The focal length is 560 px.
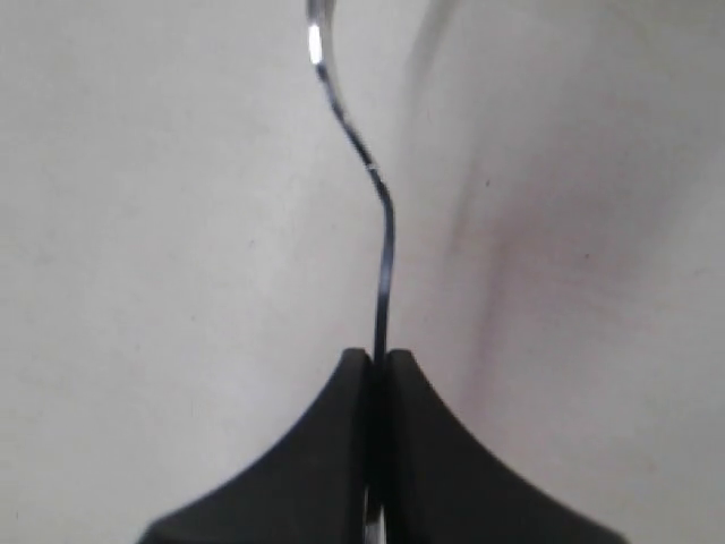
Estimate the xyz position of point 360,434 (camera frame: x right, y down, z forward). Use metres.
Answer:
(0.000, 0.027, 0.083)

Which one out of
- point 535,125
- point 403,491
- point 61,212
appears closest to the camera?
point 403,491

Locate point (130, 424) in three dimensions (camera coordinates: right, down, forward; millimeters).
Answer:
(-91, 69, 221)

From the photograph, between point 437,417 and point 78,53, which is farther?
point 78,53

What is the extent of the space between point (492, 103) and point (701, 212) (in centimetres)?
7.3

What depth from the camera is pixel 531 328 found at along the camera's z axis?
19.0 cm

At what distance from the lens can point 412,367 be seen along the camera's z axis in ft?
0.35

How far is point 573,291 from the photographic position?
0.608 ft

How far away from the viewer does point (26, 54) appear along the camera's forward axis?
0.19 m

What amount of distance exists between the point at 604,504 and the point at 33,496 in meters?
0.23

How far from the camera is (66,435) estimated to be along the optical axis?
0.23 metres

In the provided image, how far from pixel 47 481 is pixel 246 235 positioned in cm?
14.2

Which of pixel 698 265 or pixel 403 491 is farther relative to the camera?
pixel 698 265

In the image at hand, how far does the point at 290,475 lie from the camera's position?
0.226 ft

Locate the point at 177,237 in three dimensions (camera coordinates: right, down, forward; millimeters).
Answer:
(-65, -4, 198)

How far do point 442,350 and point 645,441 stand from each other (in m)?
0.08

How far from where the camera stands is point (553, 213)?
0.589 feet

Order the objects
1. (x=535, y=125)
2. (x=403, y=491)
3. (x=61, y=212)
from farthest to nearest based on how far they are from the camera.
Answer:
(x=61, y=212)
(x=535, y=125)
(x=403, y=491)

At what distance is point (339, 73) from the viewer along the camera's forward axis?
0.578 feet

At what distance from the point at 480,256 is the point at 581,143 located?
47 mm

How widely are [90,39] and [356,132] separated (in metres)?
0.09

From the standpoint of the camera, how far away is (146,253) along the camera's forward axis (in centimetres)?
20.2

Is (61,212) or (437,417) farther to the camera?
(61,212)
